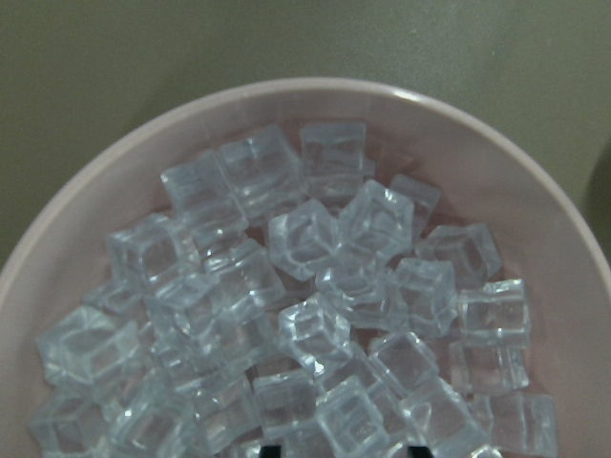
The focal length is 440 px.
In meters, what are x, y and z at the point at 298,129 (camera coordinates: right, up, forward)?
(-0.003, 0.033, 0.150)

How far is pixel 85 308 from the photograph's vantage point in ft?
0.491

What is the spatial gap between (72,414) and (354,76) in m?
0.195

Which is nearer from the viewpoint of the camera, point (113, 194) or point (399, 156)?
point (113, 194)

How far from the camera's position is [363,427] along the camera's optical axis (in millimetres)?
175

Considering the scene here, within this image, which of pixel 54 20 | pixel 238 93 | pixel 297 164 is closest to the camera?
pixel 238 93

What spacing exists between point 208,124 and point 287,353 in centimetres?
9.6

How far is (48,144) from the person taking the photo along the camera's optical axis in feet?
0.696

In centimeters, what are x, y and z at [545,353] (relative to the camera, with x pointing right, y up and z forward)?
(9.2, -4.9, 17.0)

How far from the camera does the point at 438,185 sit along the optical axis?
0.173 meters

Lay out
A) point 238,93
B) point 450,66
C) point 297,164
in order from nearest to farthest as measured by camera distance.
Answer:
point 238,93
point 297,164
point 450,66

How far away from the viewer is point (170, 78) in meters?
0.221

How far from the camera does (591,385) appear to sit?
15.4cm

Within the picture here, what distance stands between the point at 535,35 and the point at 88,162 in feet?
0.820

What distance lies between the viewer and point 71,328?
0.468 ft

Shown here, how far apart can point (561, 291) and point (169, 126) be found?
14.3 centimetres

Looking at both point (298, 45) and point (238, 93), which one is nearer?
point (238, 93)

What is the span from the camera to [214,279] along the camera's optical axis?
0.533 ft

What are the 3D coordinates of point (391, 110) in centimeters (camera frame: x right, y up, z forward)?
(2.6, 3.6, 13.7)

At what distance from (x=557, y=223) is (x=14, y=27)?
9.87 inches

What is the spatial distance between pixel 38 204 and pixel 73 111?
0.158 ft

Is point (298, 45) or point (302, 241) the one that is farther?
point (298, 45)

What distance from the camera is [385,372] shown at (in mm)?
178
